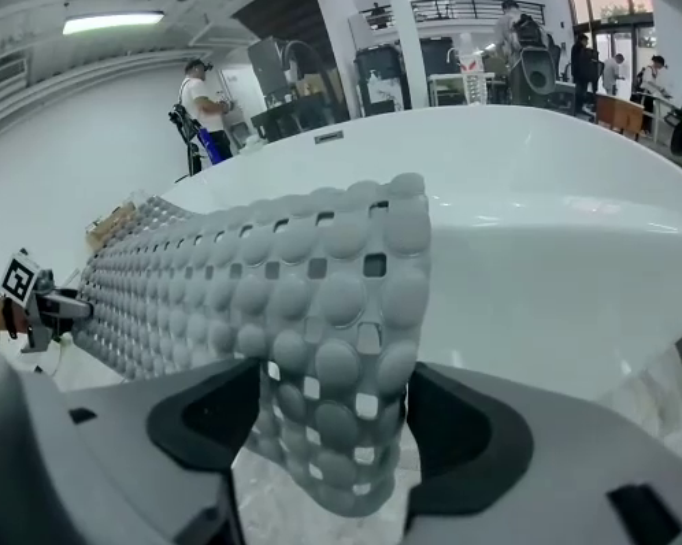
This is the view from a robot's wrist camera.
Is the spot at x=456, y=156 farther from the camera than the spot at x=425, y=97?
No

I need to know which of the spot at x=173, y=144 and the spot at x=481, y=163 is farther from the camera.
spot at x=173, y=144

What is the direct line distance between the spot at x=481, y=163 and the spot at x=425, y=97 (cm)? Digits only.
211.6

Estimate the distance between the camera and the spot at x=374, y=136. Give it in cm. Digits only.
59.0

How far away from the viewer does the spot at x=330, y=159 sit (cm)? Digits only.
66.8

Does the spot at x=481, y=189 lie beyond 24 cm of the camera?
Yes

